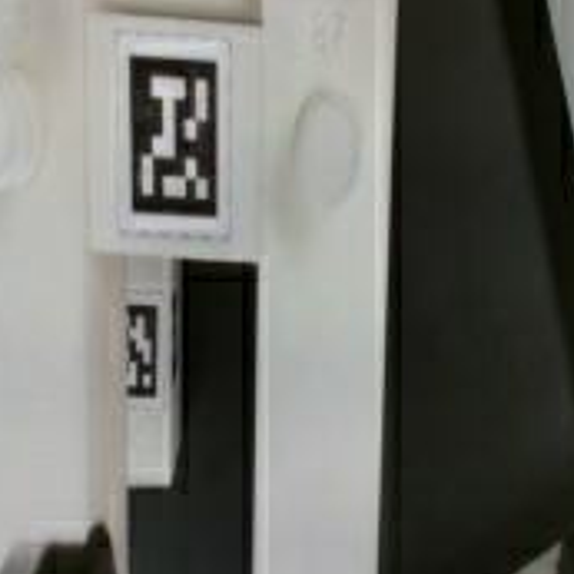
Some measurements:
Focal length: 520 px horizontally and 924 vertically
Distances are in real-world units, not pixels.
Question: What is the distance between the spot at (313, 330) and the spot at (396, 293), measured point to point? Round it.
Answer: 0.11 meters

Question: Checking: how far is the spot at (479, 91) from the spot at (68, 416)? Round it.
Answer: 0.17 meters

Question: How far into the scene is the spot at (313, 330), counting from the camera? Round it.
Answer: 0.12 meters

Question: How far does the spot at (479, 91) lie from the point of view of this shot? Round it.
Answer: 0.22 meters

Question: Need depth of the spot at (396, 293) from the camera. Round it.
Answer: 0.22 meters

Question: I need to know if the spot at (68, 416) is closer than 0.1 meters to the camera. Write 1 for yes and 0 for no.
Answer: 0

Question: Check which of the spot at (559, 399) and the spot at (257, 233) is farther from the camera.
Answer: the spot at (559, 399)

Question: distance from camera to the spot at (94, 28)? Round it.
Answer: 0.12 meters

